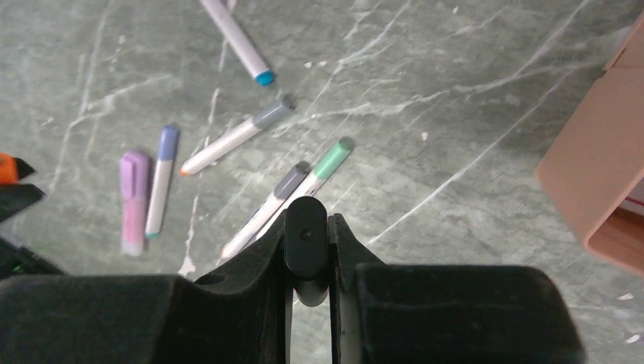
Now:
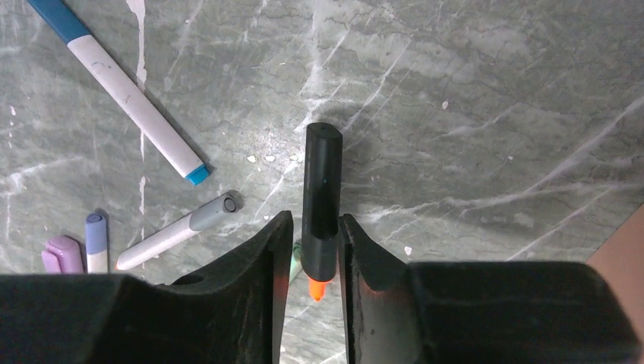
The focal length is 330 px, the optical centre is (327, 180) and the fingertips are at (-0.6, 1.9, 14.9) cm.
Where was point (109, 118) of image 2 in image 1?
[199, 39]
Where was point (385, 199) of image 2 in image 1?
[408, 90]
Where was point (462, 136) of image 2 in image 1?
[467, 33]
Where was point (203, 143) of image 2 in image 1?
[271, 55]
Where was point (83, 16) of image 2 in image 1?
out of view
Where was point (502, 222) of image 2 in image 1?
[496, 103]
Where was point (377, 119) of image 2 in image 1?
[406, 25]
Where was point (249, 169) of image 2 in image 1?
[305, 74]
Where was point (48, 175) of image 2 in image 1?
[136, 94]
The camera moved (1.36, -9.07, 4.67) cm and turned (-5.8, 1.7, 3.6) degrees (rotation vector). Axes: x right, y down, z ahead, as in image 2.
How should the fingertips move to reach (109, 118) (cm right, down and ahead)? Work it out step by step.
Match in image 1: (199, 39)
Lens distortion: small
With the camera's turn undone = (199, 39) rotated by (5.8, -1.7, -3.6) degrees = (171, 5)
Disparity in y = 5 - 118 = -113 px
Pixels from centre = 5 - 180 = -175 px
Depth = (focal length × move down - pixels from centre × move ahead) / disparity = (330 × (-9.07) - (-175) × 4.67) / (-113) = (-2993.1 - (-817.25)) / (-113) = -2175.85 / (-113) = 19.3 cm
Right of the camera ≈ -13.0 cm
Down from the camera ≈ -3.6 cm
From the fingertips = (right, down, depth) - fingertips = (-13.0, -3.6, 19.3) - (-0.6, 1.9, 14.9) = (-12.4, -5.5, 4.4) cm
If I closed now, would that point be between the fingertips? no
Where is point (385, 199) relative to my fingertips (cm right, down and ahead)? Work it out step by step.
Match in image 1: (408, 90)
Lens distortion: small
With the camera's turn undone = (408, 90) rotated by (5.8, -1.7, -3.6) degrees = (393, 49)
Disparity in y = 49 - 199 = -150 px
Pixels from centre = 49 - 180 = -131 px
Depth = (focal length × move down - pixels from centre × move ahead) / disparity = (330 × (-9.07) - (-131) × 4.67) / (-150) = (-2993.1 - (-611.77)) / (-150) = -2381.33 / (-150) = 15.9 cm
Right of the camera = (x - centre x) × depth / focal length = (385 - 327) × 15.9 / 330 = 2.8 cm
Down from the camera = (y - centre y) × depth / focal length = (199 - 180) × 15.9 / 330 = 0.9 cm
From the fingertips = (right, down, depth) - fingertips = (2.8, 0.9, 15.9) - (-0.6, 1.9, 14.9) = (3.4, -1.0, 1.0) cm
If I closed now, would that point be between the fingertips? maybe
